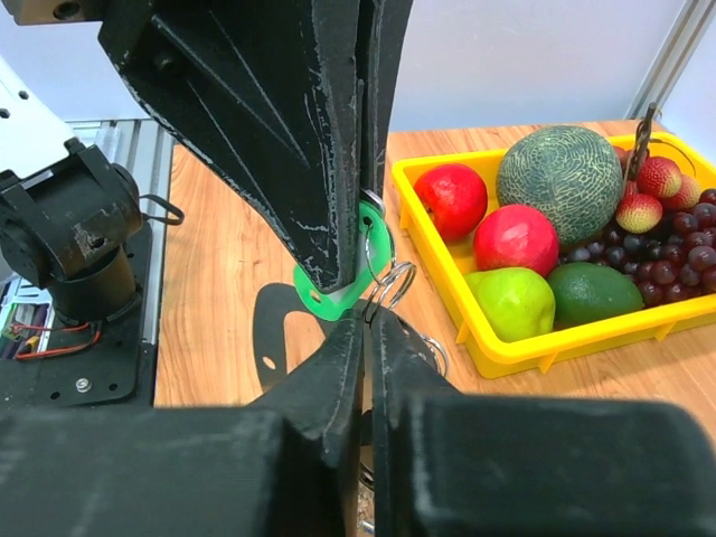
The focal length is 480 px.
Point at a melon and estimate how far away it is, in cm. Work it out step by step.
Pixel: (558, 172)
Edge pixels: (513, 145), (613, 213)
Span in the image = sqrt((613 - 513)^2 + (213 - 145)^2) = 121 px
Actual span ≈ 11.4 cm
Depth = focal length * actual span / span in the image = 480 * 11.4 / 121 = 45.2 cm
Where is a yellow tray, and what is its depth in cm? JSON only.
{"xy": [502, 358], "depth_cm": 34.9}
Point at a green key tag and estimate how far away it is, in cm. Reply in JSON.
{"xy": [328, 307], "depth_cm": 14.4}
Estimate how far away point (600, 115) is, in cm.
77.0
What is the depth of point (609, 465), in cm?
3.1
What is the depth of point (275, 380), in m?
0.386
